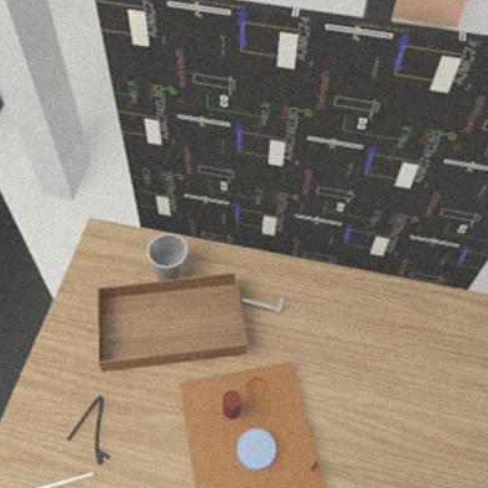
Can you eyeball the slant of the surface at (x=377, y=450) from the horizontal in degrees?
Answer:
0
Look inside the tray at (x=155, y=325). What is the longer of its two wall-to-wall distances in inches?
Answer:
8.3
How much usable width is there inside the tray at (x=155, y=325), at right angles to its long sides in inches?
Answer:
4.6
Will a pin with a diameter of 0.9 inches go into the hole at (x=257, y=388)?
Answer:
yes
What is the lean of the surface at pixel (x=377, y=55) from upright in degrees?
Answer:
0
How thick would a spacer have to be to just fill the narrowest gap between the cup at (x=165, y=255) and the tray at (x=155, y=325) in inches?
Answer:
0.3
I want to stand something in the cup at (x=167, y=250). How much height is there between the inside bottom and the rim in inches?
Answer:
2.2
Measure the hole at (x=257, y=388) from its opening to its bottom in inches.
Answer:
0.3
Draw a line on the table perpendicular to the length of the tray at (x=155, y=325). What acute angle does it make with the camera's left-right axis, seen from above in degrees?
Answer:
79
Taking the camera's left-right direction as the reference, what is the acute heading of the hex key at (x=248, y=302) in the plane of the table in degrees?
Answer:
16
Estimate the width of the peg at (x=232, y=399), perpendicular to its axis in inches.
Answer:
1.0
